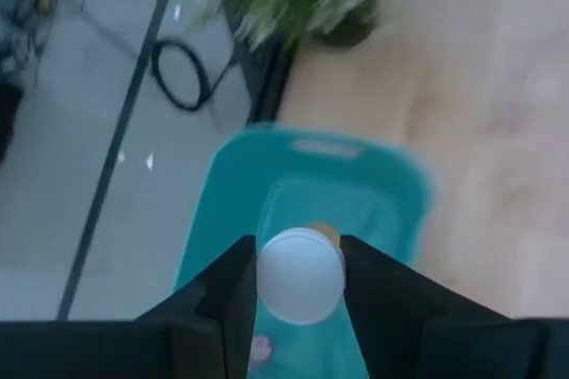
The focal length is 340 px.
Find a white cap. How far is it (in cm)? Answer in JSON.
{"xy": [297, 276], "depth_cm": 9.3}
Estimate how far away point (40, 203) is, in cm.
166.4
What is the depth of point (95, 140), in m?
1.60
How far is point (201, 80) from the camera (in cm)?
137.8
